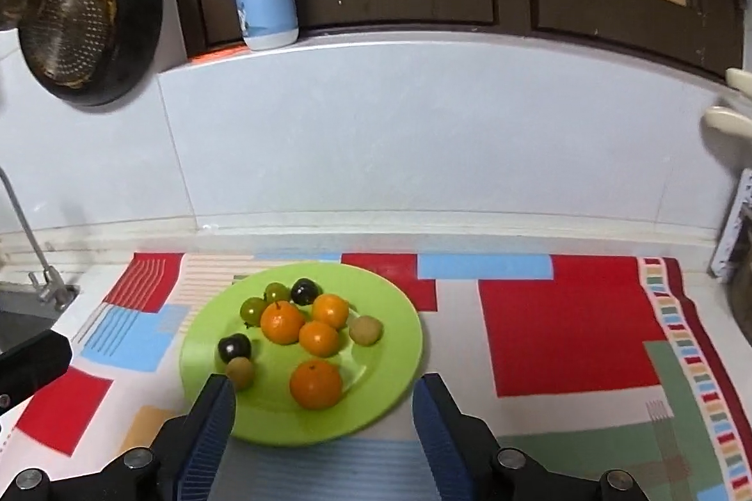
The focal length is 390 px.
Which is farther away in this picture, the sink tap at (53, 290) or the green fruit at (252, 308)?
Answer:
the sink tap
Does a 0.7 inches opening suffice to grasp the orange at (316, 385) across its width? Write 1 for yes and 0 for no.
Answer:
0
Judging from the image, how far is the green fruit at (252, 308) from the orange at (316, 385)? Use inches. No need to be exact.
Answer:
about 5 inches
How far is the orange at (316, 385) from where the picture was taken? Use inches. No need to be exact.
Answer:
about 11 inches
